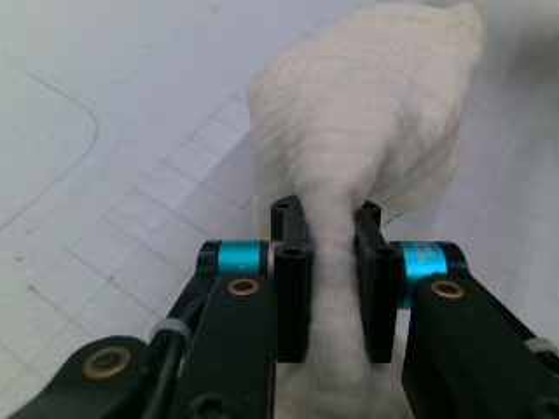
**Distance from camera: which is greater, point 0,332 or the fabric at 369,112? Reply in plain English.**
That's point 0,332.

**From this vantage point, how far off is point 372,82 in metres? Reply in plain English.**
The camera is 0.13 m from point 372,82.

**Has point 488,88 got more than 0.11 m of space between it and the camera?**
yes

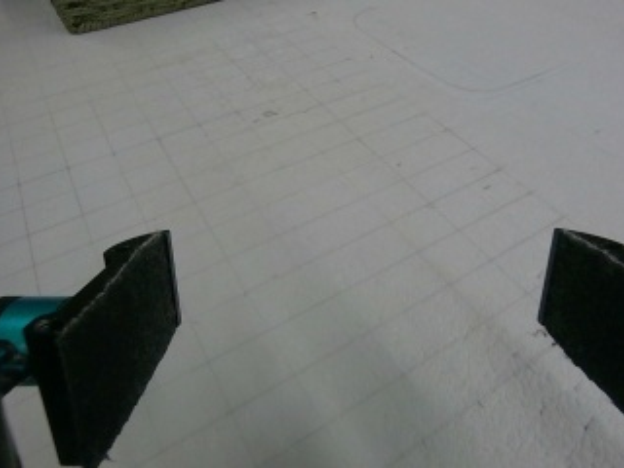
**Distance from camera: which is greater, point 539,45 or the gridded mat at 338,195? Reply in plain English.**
That's point 539,45.

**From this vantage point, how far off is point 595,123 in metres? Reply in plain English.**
The camera is 0.24 m from point 595,123.

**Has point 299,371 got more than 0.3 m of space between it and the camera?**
no

